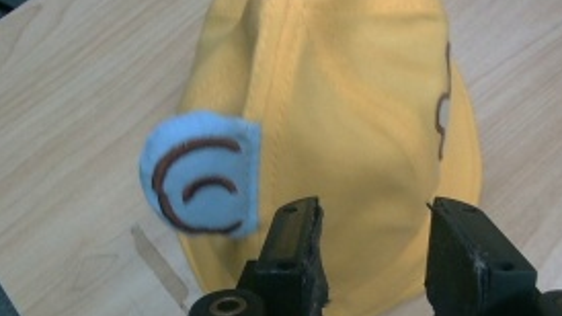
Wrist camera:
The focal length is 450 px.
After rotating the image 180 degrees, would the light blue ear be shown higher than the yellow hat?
yes
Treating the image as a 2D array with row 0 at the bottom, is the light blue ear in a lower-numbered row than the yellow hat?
yes
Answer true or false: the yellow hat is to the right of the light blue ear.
true
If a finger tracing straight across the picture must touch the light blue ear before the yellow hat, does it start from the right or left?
left
